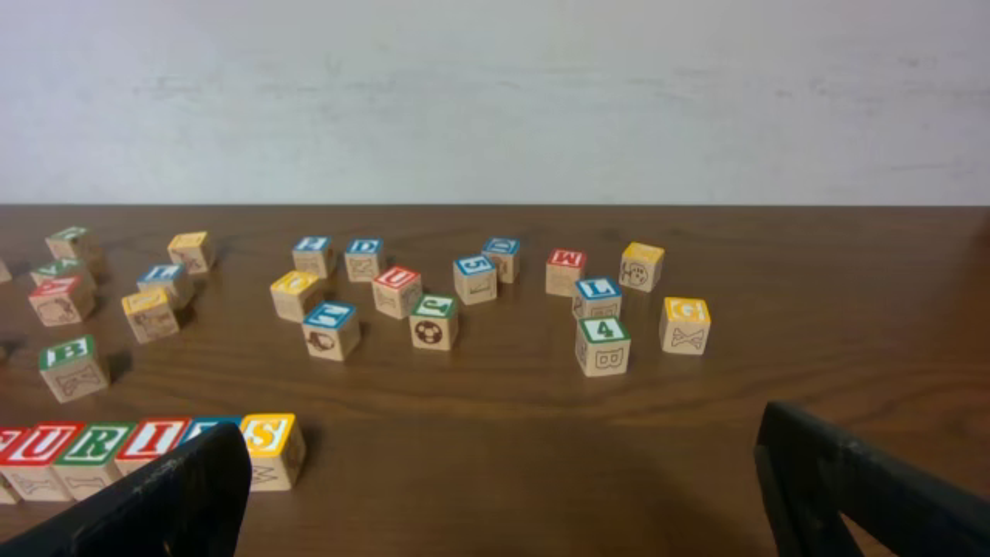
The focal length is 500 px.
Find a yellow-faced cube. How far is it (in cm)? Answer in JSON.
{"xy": [149, 314], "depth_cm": 39.2}
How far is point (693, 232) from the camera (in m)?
0.55
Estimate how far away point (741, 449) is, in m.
0.30
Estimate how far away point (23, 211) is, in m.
0.64
